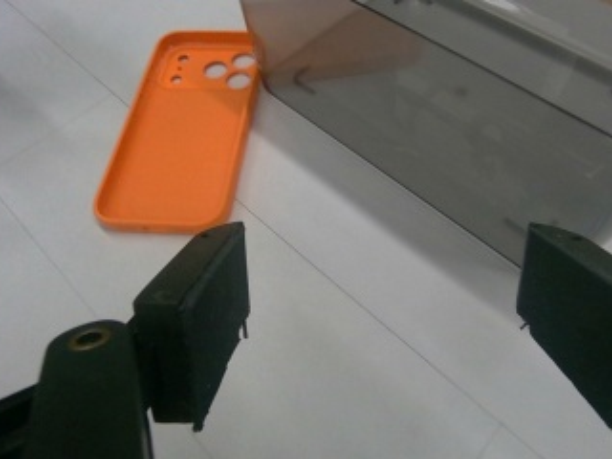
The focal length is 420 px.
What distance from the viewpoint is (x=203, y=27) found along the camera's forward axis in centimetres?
32.2

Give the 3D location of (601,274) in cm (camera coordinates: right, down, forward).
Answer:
(5.3, 0.8, 7.0)

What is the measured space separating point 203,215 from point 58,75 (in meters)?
0.172

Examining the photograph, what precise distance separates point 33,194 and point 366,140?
0.199m

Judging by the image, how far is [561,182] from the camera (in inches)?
5.63

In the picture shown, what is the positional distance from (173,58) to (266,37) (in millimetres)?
102

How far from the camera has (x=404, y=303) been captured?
201mm

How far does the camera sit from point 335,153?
250mm

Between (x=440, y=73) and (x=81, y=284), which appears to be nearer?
(x=440, y=73)

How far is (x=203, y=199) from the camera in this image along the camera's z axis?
0.242 m

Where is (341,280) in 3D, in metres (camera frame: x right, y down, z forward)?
(0.018, 0.026, 0.212)

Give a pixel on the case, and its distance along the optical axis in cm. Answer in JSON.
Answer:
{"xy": [178, 131], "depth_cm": 26.9}

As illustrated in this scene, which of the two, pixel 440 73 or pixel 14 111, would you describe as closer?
pixel 440 73

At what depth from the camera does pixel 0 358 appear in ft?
0.701

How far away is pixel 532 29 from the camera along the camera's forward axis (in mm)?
283

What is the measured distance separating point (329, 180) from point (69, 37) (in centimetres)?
24.2

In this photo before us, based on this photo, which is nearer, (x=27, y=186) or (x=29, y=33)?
(x=27, y=186)

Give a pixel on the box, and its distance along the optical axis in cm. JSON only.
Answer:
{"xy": [503, 106], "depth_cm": 13.9}

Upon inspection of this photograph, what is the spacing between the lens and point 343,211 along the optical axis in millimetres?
230
